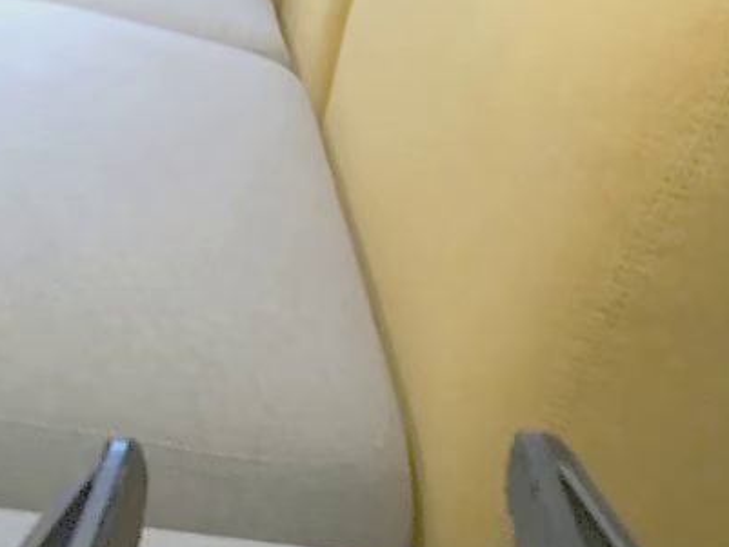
Which sits closer to the camera, the spot at [600, 40] or the spot at [409, 289], in this frame?
spot at [600, 40]
Which sits closer to the camera, the spot at [468, 497] or the spot at [82, 238], in this frame?
spot at [468, 497]
Which sits closer to the camera, the spot at [553, 53] or the spot at [720, 460], in this frame?
spot at [720, 460]
Give me the range from the camera to the spot at [389, 24]. Answer in centimetres.
113.3
